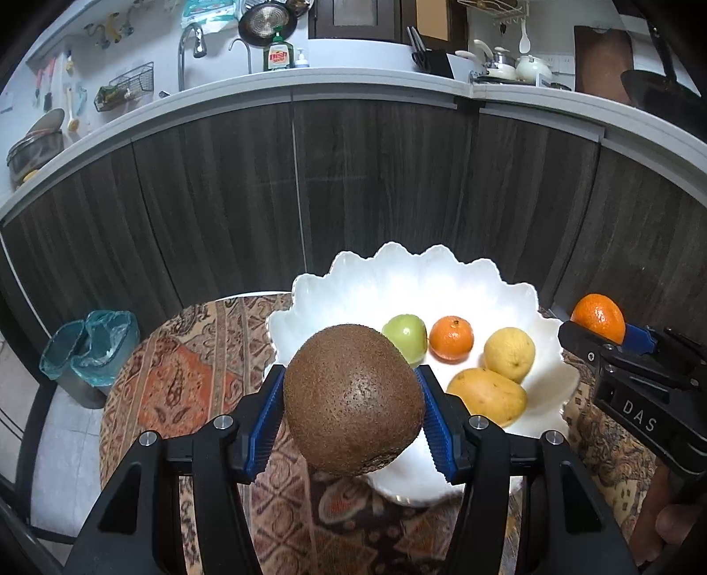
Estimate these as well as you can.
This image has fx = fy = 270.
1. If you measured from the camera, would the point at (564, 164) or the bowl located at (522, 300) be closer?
Looks like the bowl located at (522, 300).
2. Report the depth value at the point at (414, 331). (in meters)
Depth: 0.243 m.
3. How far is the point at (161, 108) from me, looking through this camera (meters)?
The point at (161, 108) sits about 0.366 m away.
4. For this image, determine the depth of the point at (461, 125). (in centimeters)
Approximately 54.4 cm.
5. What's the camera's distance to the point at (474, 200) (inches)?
Roughly 24.4 in from the viewpoint.
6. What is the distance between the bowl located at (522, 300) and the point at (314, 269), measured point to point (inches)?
The distance is about 22.2 in.
